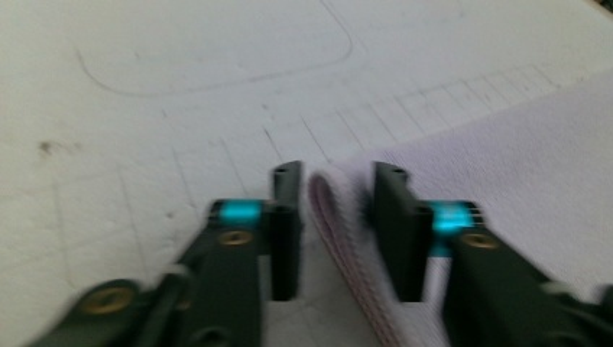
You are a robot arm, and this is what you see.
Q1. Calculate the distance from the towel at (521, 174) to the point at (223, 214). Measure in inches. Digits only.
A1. 6.0

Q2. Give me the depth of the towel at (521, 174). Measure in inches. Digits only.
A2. 6.2

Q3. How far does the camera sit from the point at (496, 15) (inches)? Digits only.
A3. 10.5

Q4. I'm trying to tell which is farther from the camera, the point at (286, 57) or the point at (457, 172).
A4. point at (286, 57)

